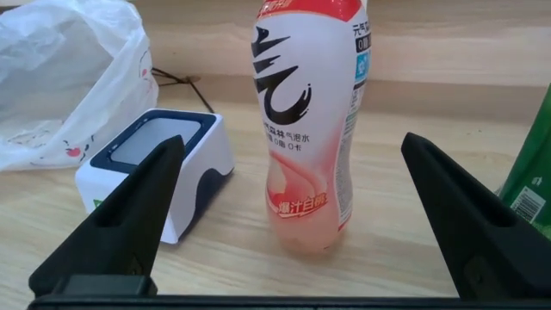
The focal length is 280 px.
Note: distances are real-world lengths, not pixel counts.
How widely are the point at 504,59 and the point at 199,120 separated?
0.478m

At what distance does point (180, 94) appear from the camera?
0.543m

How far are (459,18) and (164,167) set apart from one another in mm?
500

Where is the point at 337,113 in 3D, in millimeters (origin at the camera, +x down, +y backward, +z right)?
(-22, -149, 33)

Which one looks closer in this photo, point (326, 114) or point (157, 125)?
point (326, 114)

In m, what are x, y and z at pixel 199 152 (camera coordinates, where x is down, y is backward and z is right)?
(-0.001, -0.243, -0.065)

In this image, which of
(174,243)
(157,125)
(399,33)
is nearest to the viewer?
(174,243)

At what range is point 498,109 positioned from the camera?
401 mm

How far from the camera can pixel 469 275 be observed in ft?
0.263

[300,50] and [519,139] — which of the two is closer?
[300,50]

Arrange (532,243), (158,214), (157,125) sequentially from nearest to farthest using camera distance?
(532,243)
(158,214)
(157,125)

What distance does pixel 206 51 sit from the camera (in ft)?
1.919

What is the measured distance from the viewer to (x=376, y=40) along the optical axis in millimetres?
467

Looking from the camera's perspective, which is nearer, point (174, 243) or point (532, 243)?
point (532, 243)

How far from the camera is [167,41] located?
23.52 inches

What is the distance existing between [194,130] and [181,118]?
1.18 inches

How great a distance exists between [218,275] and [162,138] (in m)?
0.134

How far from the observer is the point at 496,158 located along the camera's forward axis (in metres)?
0.311

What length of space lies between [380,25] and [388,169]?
269 millimetres

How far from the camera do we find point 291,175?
0.178m

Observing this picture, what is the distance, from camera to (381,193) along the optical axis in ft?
0.911

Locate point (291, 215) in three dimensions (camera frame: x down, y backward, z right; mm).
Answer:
(42, -193, 11)

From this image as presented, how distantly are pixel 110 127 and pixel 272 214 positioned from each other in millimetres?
269
